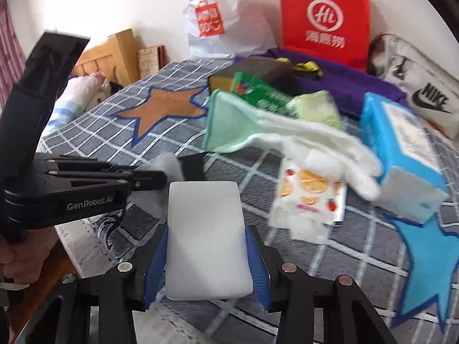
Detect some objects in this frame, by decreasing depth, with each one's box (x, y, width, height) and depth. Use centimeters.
- pillow: [42, 72, 63, 65]; 80.4 cm
- purple fabric bin: [265, 48, 142, 69]; 30.8 cm
- brown box: [208, 57, 85, 37]; 22.7 cm
- green snack packet: [232, 72, 68, 47]; 19.7 cm
- green snack packet: [292, 90, 52, 40]; 17.5 cm
- fruit print packet: [269, 158, 76, 70]; 14.9 cm

